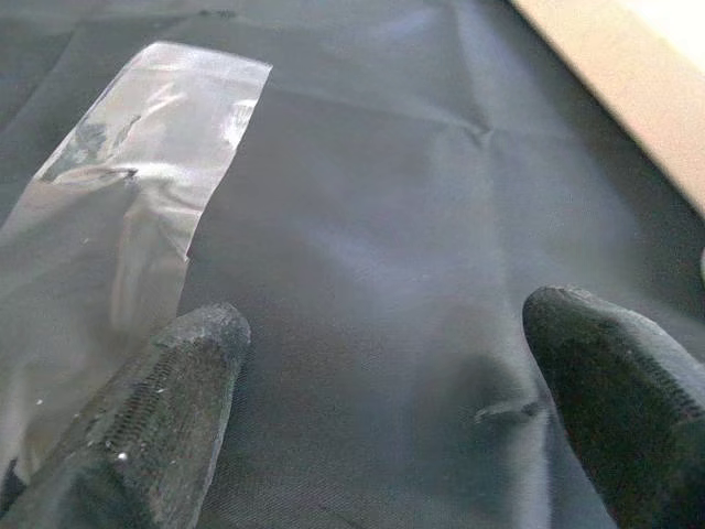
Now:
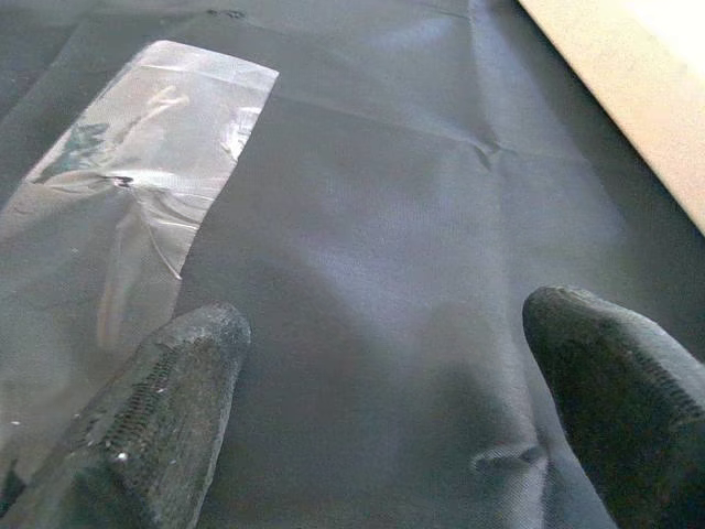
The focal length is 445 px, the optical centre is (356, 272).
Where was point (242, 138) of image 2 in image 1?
[240, 129]
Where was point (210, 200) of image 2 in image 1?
[212, 187]
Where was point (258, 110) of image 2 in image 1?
[253, 103]
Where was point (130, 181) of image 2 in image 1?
[135, 173]
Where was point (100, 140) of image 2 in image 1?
[104, 137]
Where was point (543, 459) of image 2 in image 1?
[544, 411]
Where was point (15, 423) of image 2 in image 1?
[38, 402]
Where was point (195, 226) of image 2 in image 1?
[199, 212]
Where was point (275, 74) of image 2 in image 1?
[268, 68]
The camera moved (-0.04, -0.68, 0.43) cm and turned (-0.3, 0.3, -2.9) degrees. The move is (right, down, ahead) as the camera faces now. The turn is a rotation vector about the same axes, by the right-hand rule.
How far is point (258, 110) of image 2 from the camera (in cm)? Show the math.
In image 1: (253, 103)
Lens distortion: small
Without the rotation = (253, 103) rotated by (0.3, -0.3, 2.9) degrees = (259, 95)
Parallax in y = 95 - 110 = -15 px
Pixels from centre = 95 - 272 = -177 px
Depth = (focal length * move down - pixels from centre * move ahead) / parallax = (445 * (-0.68) - (-177) * 0.43) / (-15) = (-302.6 - (-76.11)) / (-15) = -226.49 / (-15) = 15.1 cm
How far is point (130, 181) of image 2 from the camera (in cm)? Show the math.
In image 1: (135, 173)
Lens distortion: small
Without the rotation = (135, 173) rotated by (0.3, -0.3, 2.9) degrees = (137, 159)
Parallax in y = 159 - 181 = -22 px
Pixels from centre = 159 - 272 = -113 px
Depth = (focal length * move down - pixels from centre * move ahead) / parallax = (445 * (-0.68) - (-113) * 0.43) / (-22) = (-302.6 - (-48.59)) / (-22) = -254.01 / (-22) = 11.5 cm
